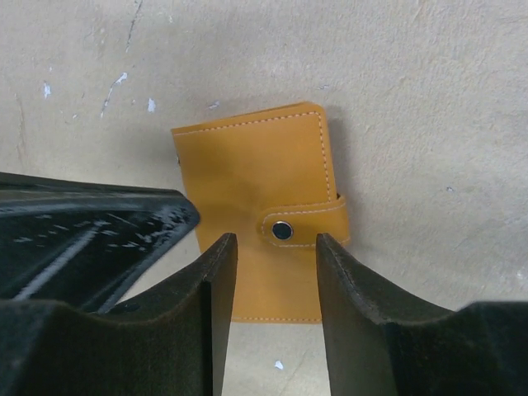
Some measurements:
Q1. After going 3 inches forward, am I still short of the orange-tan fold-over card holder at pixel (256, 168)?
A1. no

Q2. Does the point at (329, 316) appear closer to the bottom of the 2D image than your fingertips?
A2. yes

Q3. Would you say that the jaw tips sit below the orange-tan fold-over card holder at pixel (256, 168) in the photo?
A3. yes

